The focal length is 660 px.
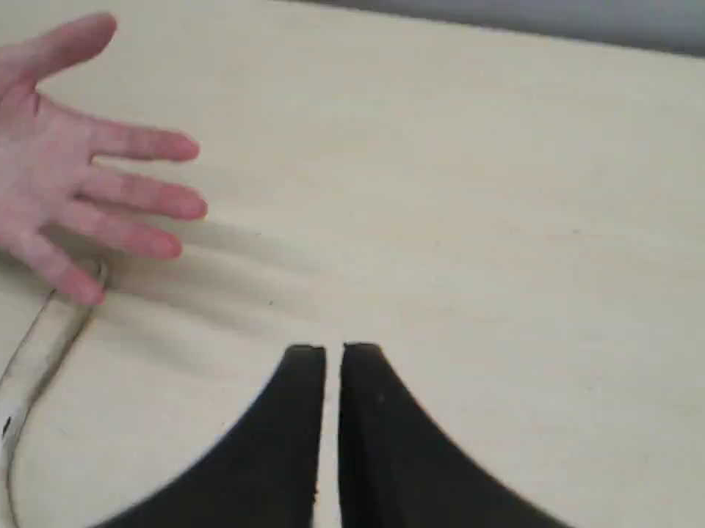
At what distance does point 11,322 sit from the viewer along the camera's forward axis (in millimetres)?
396

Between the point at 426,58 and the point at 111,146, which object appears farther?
the point at 426,58

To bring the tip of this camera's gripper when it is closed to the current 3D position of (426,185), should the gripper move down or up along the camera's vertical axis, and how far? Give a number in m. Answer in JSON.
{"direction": "up", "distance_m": 0.075}

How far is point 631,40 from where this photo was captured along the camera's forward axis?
1.672 ft

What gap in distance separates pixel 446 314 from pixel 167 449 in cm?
17.3

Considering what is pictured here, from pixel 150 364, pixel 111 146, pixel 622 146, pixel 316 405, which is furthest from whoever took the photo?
pixel 622 146

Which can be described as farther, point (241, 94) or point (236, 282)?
point (241, 94)

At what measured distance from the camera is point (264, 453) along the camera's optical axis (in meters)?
0.08

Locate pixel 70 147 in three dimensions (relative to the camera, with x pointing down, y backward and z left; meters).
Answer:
(-0.059, -0.325, 0.142)

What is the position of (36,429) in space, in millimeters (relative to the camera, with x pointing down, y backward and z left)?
(93, -365, 177)

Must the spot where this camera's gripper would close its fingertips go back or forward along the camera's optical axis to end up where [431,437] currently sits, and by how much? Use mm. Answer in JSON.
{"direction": "back", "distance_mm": 37}

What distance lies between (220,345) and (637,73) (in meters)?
0.34

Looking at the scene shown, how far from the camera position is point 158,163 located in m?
0.45

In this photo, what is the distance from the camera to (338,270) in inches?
15.80

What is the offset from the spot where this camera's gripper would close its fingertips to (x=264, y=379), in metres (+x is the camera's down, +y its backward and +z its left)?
(0.042, -0.250, 0.046)

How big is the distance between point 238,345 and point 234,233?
0.251ft

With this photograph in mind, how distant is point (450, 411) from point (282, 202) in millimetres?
169

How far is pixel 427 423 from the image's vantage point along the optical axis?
0.291ft

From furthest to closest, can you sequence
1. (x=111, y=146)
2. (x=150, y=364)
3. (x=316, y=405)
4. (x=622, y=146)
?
(x=622, y=146), (x=150, y=364), (x=111, y=146), (x=316, y=405)

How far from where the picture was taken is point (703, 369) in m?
0.36

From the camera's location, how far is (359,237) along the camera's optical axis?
1.350 feet

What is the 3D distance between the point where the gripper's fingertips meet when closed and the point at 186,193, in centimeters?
22.1

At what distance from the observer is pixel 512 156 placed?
0.43m

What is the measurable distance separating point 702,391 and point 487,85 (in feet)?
0.78

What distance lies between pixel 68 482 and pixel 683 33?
50.9 cm

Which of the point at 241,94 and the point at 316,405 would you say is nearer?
the point at 316,405

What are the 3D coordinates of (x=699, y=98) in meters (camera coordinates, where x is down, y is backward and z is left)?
(-0.110, -0.448, -0.230)
